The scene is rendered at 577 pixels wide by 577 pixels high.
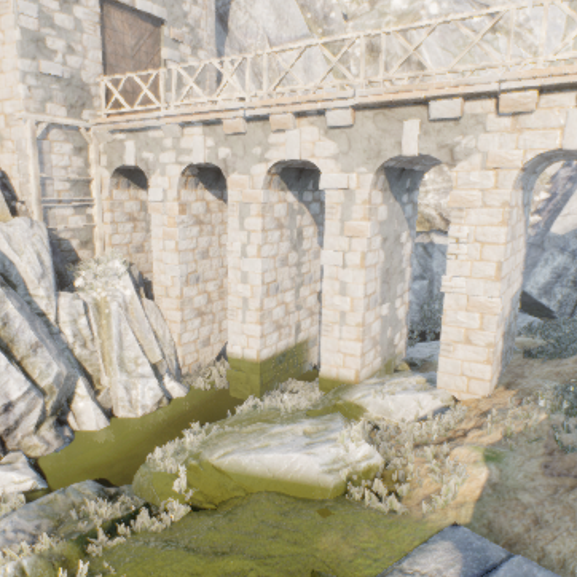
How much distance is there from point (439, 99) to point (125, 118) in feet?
30.4

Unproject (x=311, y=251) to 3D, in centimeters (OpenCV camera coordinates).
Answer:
(68, -117, 1662)

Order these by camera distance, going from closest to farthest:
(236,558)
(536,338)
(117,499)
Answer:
(236,558)
(117,499)
(536,338)

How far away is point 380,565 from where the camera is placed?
22.9 ft

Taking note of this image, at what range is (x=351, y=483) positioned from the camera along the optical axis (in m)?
8.75

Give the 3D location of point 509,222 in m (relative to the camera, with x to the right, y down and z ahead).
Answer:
(4.58, -1.36, 11.17)

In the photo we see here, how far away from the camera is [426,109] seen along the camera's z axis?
11354mm

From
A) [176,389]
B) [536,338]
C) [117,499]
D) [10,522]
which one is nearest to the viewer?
[10,522]

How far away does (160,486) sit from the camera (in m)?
8.95

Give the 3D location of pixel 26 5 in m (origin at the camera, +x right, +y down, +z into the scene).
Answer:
(-7.41, -7.92, 14.03)

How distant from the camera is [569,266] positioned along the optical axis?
21858 mm

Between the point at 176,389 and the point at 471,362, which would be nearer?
the point at 471,362

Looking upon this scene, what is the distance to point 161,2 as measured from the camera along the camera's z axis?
18.6 metres

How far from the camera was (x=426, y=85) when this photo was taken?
36.1 ft

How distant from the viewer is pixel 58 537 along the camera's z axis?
26.9ft

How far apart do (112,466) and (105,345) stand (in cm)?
416

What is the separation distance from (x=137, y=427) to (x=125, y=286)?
14.7 ft

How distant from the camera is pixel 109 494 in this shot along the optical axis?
33.8ft

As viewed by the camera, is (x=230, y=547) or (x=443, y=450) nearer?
(x=230, y=547)

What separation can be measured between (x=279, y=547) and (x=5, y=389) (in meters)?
7.53

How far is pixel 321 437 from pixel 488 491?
294 cm

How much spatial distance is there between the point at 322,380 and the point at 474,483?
565cm
